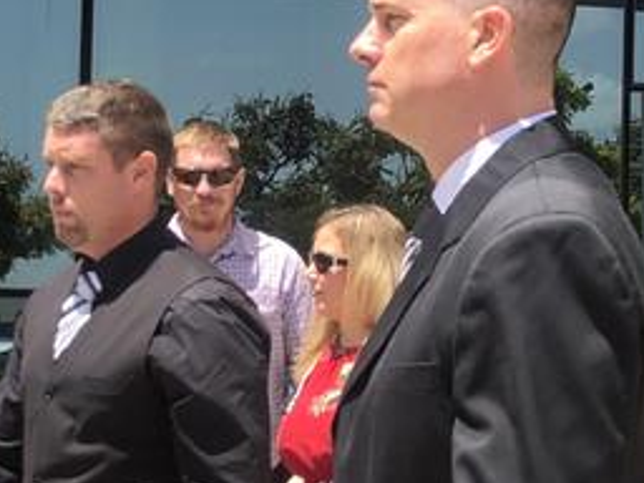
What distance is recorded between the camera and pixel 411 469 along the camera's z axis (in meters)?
1.45

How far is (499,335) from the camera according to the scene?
136cm

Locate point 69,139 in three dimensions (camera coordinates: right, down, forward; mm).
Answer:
(-406, -164, 2499)

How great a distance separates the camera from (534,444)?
1.33 meters

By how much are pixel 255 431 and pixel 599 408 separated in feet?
3.37

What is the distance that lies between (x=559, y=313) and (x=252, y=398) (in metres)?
1.04

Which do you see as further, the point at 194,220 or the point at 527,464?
the point at 194,220

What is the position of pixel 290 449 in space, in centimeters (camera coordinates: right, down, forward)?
(-7, 43, 327)

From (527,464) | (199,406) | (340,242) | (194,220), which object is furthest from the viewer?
(194,220)

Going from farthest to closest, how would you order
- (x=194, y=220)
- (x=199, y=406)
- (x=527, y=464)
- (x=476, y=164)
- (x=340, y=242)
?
(x=194, y=220) > (x=340, y=242) > (x=199, y=406) > (x=476, y=164) > (x=527, y=464)

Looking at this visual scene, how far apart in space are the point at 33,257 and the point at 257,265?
3.24m

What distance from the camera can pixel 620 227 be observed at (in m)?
1.45

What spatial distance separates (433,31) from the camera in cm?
156

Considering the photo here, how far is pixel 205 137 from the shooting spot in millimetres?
4293

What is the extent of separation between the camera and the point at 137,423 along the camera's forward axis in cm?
231

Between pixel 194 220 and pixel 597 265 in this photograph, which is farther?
pixel 194 220

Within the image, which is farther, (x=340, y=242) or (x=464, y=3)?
(x=340, y=242)

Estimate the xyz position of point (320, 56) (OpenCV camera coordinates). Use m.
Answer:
(-0.01, -0.90, 7.64)

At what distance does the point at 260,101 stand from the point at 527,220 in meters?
6.29

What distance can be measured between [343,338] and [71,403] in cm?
121

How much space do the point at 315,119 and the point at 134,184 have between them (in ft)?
16.9

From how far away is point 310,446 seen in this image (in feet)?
10.5

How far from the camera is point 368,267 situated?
3.38m
